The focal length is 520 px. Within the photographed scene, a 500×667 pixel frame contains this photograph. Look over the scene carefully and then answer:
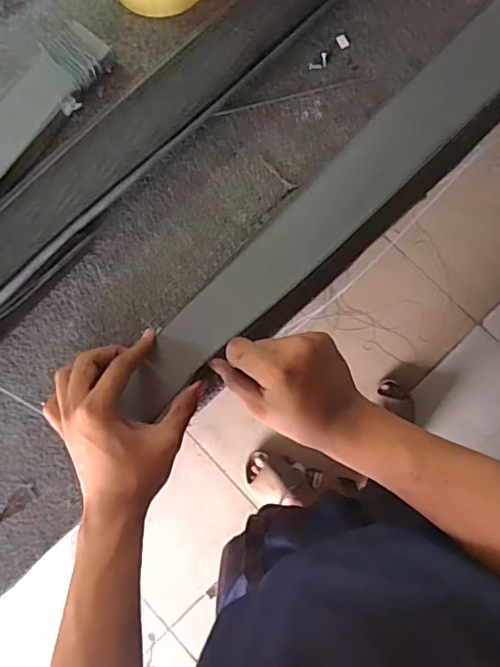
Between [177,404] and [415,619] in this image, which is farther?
[177,404]

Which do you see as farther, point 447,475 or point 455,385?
point 455,385

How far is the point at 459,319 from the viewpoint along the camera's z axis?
4.893 feet

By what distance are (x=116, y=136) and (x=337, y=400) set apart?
32.6 cm

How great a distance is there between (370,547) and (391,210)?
12.01 inches

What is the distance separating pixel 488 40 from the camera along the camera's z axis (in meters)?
0.484

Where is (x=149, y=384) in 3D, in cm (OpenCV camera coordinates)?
(-9.3, 4.7, 48.9)

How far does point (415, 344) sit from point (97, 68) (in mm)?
1181

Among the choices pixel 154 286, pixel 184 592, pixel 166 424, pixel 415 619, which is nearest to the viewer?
pixel 415 619

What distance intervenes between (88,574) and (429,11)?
601 mm

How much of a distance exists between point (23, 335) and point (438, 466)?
40.2 cm

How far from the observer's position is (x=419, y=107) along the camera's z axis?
48.4 centimetres

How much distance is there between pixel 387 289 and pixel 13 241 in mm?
1157

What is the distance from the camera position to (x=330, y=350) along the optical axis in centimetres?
45.7

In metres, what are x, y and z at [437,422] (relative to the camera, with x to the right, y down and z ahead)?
(0.525, 0.247, 1.458)

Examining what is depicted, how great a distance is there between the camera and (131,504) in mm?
429

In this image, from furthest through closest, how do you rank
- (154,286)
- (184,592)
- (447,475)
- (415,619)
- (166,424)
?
(184,592)
(154,286)
(166,424)
(447,475)
(415,619)

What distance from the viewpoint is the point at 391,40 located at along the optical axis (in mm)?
518

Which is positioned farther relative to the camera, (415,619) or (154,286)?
(154,286)

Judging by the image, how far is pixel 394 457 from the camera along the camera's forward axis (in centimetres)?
42.0

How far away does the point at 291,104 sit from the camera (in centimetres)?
52.1

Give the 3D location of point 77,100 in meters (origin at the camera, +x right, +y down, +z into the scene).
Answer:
(-0.172, -0.233, 0.523)

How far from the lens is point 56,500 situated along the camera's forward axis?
507 millimetres
